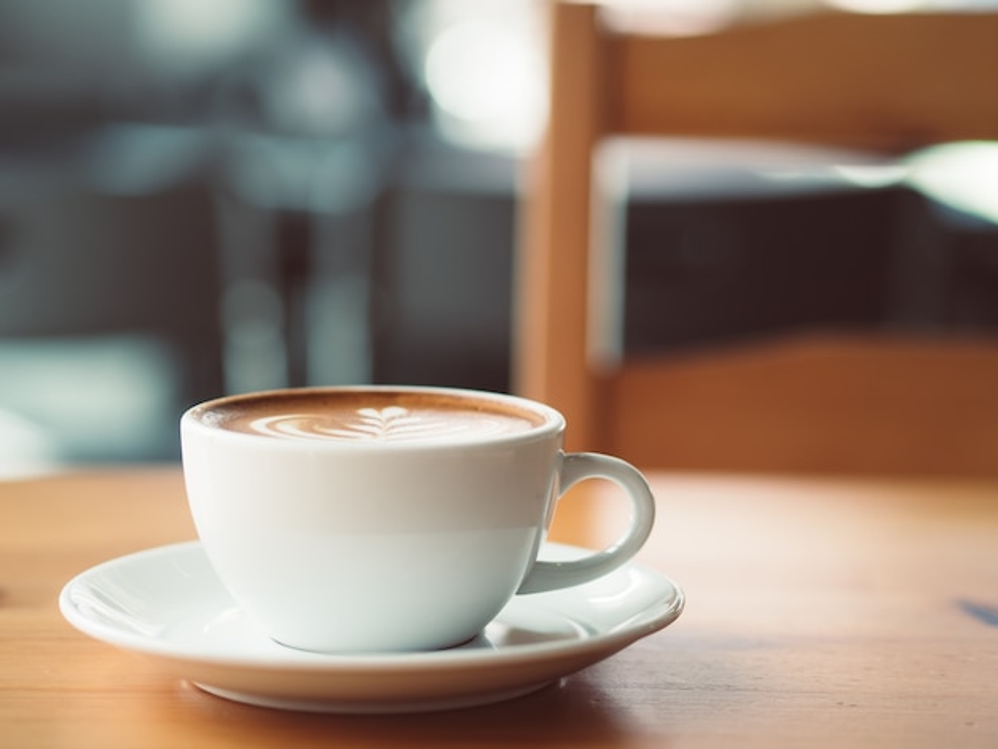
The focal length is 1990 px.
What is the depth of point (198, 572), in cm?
56.6
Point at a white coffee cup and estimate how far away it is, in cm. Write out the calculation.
Pixel: (388, 510)
Endpoints: (190, 507), (652, 517)
Size in the image = √((652 − 190)² + (517 − 507)²) = 462 px
Physical size ≈ 11.5 cm
Depth = focal length × physical size ÷ size in the image = 1990 × 11.5 ÷ 462 = 49.5 cm
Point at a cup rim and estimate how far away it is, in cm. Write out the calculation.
Pixel: (362, 445)
Endpoints: (180, 419), (563, 419)
Size in the image = 563 − 180 = 383 px
Physical size ≈ 9.9 cm
Depth = focal length × physical size ÷ size in the image = 1990 × 9.9 ÷ 383 = 51.4 cm
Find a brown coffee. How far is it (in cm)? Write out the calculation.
Pixel: (367, 415)
Endpoints: (195, 411), (542, 418)
Size in the image = √((542 − 195)² + (418 − 411)²) = 347 px
Physical size ≈ 9.5 cm
Depth = focal length × physical size ÷ size in the image = 1990 × 9.5 ÷ 347 = 54.5 cm
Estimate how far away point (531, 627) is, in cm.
53.1
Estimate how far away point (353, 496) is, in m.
0.480
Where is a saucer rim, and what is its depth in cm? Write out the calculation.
Pixel: (375, 660)
Endpoints: (64, 617), (671, 622)
Size in the image = √((671 − 64)² + (622 − 617)²) = 607 px
Physical size ≈ 14.1 cm
Depth = focal length × physical size ÷ size in the image = 1990 × 14.1 ÷ 607 = 46.2 cm
